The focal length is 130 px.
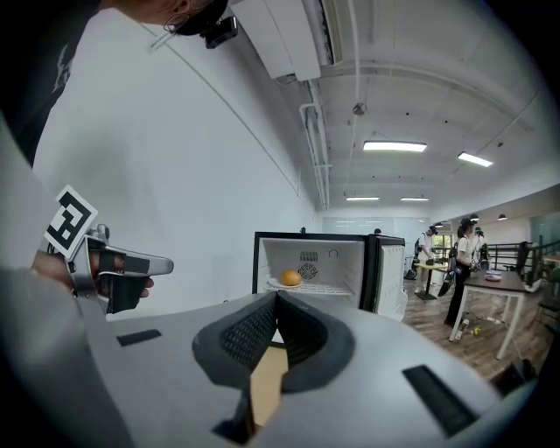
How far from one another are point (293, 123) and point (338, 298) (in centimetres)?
267.1

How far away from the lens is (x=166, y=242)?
0.435m

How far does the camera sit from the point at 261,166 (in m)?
1.161

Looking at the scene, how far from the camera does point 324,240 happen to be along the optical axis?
426 millimetres

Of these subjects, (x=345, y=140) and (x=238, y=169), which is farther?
(x=345, y=140)

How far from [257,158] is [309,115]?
1048mm

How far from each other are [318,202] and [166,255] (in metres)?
4.460

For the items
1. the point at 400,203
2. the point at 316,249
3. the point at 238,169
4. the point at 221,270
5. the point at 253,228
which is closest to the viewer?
the point at 316,249

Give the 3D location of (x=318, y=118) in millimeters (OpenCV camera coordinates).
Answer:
(478, -1329, 1370)

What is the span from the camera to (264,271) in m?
0.499

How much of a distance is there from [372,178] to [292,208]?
3113 millimetres

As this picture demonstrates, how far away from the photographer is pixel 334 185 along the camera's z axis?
4298 mm

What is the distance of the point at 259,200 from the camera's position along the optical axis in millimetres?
1145

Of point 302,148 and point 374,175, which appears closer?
point 302,148

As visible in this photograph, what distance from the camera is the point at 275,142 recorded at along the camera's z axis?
1.432m

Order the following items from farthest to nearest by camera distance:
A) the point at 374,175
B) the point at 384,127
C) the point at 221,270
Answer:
the point at 374,175, the point at 384,127, the point at 221,270

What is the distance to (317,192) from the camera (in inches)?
156.40

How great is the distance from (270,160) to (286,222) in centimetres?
85.7

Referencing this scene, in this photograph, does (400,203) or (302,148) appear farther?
(400,203)

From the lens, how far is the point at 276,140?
145.7cm

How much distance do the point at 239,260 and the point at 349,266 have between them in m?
0.693

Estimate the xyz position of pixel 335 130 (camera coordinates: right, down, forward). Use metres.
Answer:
(1.106, -1.891, 2.239)

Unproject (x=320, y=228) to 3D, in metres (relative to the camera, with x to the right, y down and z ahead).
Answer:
(1.371, 0.162, 4.438)
